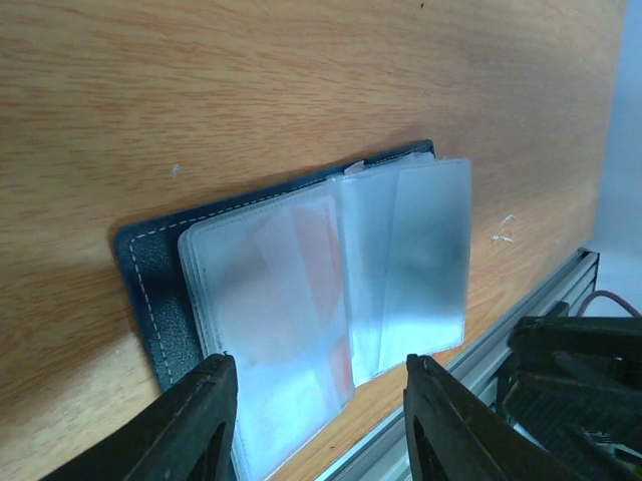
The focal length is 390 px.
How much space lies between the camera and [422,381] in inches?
3.33

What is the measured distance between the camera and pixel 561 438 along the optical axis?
0.117 m

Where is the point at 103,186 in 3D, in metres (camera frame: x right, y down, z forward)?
(-0.053, -0.013, 0.097)

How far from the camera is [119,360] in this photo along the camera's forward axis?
4.16 inches

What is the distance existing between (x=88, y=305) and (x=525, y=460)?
98mm

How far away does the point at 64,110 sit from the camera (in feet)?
0.289

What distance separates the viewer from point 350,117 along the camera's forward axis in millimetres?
158

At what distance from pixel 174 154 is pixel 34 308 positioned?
50 mm

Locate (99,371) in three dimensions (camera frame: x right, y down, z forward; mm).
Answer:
(-57, 35, 102)

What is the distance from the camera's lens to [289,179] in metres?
0.139

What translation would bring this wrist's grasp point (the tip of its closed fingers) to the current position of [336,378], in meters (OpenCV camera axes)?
(0.007, 0.024, 0.064)

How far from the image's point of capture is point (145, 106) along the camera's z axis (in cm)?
10.1

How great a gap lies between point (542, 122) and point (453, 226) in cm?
21.3

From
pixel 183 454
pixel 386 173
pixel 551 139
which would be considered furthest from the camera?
pixel 551 139

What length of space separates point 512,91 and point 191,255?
26.0 centimetres

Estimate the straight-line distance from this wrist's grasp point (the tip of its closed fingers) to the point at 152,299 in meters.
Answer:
0.050

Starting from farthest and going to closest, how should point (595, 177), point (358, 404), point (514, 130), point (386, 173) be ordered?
point (595, 177)
point (514, 130)
point (358, 404)
point (386, 173)

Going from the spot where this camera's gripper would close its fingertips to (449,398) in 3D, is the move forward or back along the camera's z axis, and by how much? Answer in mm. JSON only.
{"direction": "back", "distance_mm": 25}

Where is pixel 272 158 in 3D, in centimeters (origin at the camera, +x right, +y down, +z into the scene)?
(-1.5, -2.7, 13.3)

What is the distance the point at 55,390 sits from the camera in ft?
0.313

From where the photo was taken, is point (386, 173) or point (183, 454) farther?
point (386, 173)

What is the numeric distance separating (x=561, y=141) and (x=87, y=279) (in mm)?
422

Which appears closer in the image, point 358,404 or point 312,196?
point 312,196

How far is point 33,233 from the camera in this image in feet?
0.287

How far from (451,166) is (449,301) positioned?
2.51 inches

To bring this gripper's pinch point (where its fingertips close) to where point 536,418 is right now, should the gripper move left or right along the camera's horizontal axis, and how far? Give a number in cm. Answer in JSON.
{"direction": "right", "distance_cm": 6.7}
